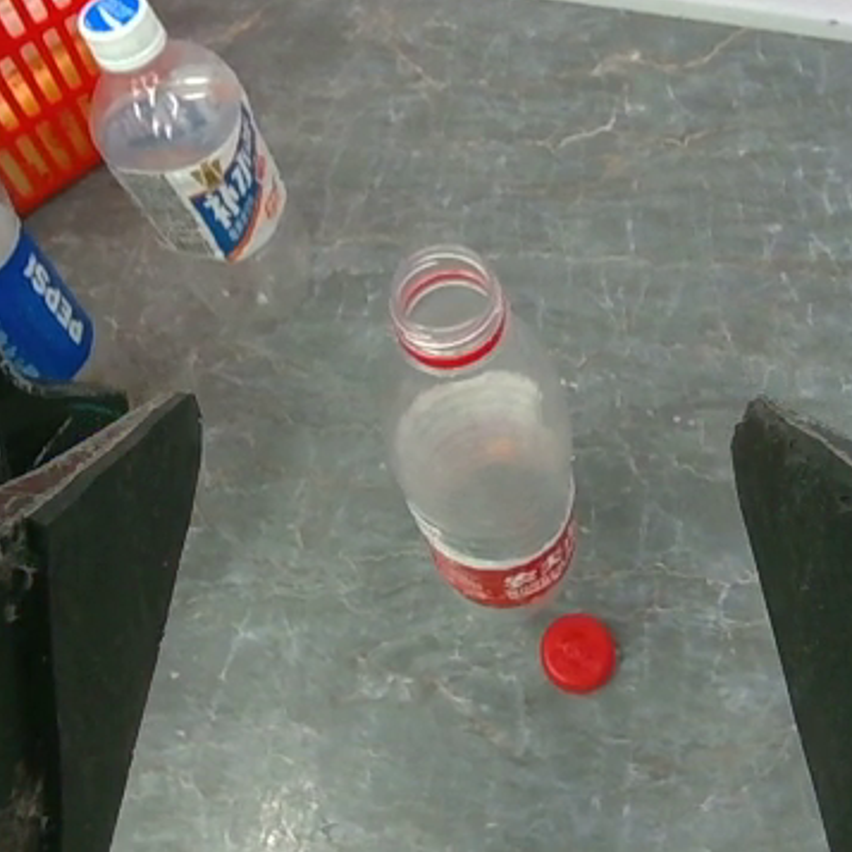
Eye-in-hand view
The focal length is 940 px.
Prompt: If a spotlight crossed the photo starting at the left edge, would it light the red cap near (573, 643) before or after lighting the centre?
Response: after

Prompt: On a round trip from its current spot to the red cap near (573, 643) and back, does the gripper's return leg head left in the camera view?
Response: yes

